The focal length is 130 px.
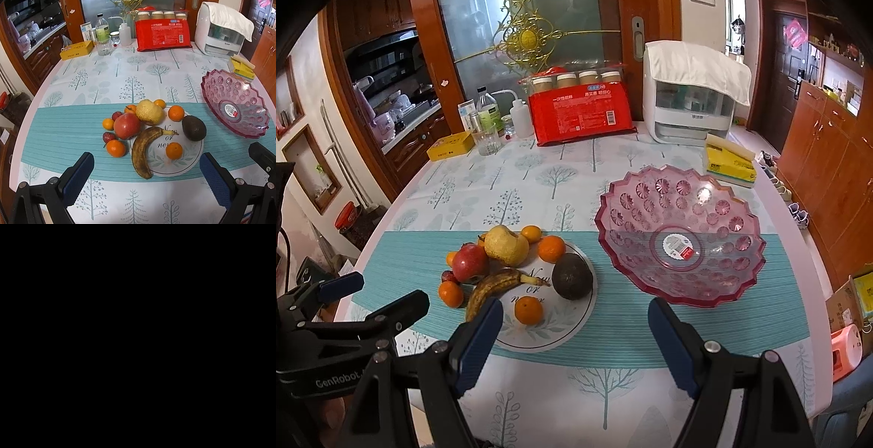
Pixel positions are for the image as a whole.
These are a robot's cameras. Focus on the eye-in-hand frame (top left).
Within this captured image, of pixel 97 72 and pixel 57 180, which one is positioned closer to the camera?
pixel 57 180

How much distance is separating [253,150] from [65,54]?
81.2cm

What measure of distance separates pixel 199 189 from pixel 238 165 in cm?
13.6

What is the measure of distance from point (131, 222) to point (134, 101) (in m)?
0.34

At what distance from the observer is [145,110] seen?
0.978ft

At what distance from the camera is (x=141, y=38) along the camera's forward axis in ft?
1.71

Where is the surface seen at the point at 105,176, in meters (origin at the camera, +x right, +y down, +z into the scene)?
(-0.079, 0.152, 0.271)

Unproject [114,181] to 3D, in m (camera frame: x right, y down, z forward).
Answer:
(-0.056, 0.160, 0.265)

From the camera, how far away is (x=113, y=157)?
0.984 feet

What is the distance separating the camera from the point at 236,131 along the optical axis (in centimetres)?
24.1

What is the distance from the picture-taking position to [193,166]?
27.2cm

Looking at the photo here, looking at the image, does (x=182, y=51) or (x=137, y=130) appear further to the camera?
(x=182, y=51)

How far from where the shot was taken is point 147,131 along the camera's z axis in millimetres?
305

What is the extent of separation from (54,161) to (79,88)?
0.28m

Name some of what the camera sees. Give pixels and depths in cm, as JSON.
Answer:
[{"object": "brown banana", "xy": [144, 147], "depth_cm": 28.5}, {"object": "red package", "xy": [163, 35], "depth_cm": 52.0}, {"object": "white appliance", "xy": [221, 32], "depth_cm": 43.7}, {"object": "yellow pear", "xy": [149, 112], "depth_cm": 29.6}, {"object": "round white mat", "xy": [190, 159], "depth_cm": 28.2}, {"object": "dark avocado", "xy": [193, 128], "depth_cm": 28.2}]

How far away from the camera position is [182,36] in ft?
1.76

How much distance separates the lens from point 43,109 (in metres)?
0.41

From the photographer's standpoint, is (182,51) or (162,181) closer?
(162,181)
